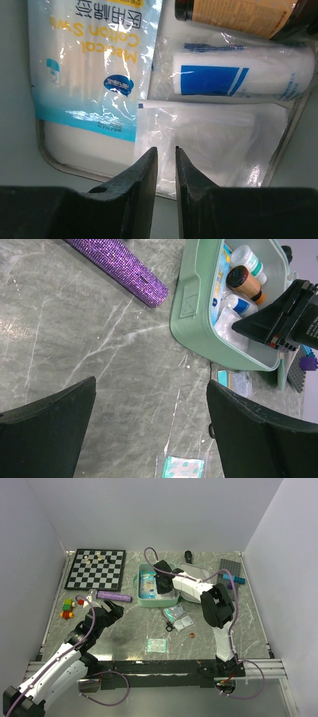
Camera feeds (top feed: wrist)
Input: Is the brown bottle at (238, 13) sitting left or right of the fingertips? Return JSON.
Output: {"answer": "right"}
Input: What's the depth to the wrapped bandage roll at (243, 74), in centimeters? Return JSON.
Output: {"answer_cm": 12.4}
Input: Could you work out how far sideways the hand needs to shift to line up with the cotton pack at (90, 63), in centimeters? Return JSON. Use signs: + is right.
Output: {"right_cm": -5.6}
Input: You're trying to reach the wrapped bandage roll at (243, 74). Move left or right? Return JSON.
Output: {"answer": "right"}
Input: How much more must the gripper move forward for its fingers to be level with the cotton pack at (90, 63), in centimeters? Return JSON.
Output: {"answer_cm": 5.0}
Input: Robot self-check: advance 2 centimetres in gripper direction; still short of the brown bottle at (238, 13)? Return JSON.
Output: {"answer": true}
